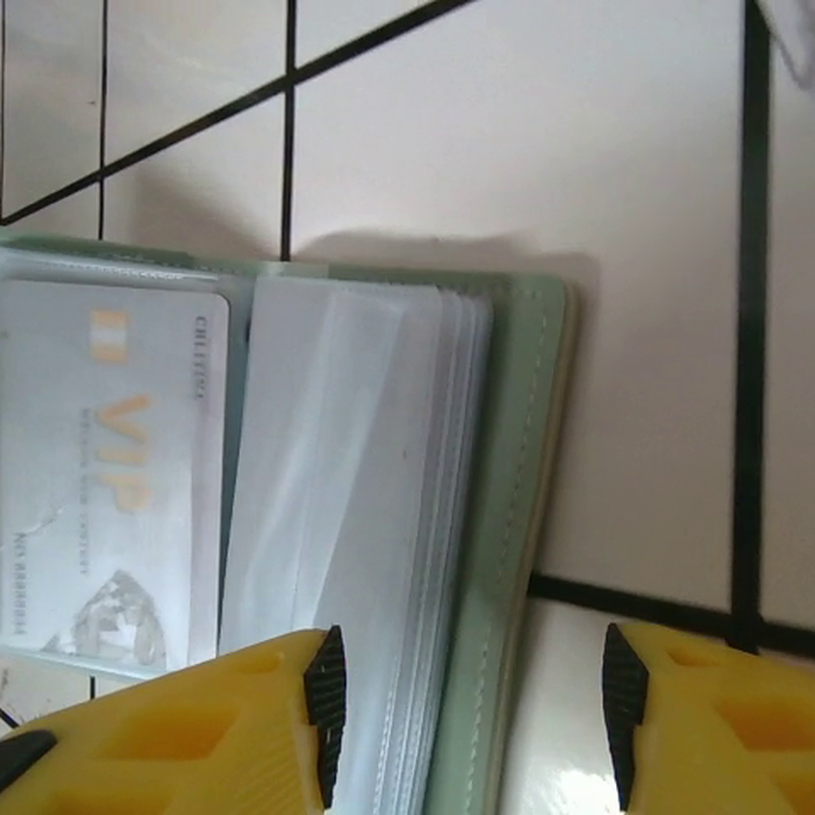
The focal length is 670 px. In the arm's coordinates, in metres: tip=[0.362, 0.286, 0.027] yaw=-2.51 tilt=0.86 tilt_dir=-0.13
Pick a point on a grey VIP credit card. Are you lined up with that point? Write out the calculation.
Grey VIP credit card: at (111, 381)
Spot straight below the gripper: (541, 638)
Offset right in the image ≈ -0.090 m
Offset up in the image ≈ 0.048 m
Image right, in the arm's axes = (cos(yaw), sin(yaw)) = (cos(-2.51), sin(-2.51)) = (-0.807, -0.590)
Image up, in the arm's axes = (-sin(yaw), cos(yaw)) = (0.590, -0.807)
Move = offset right * image right + offset up * image up = -0.090 * (-0.807, -0.590) + 0.048 * (0.590, -0.807) = (0.101, 0.014) m
Goal = tip + move = (0.362, 0.286) + (0.101, 0.014) = (0.463, 0.300) m
Distance to move = sqrt(0.101^2 + 0.014^2) = 0.102 m
Lined up (within 0.02 m)? 0.102 >= 0.02, so no
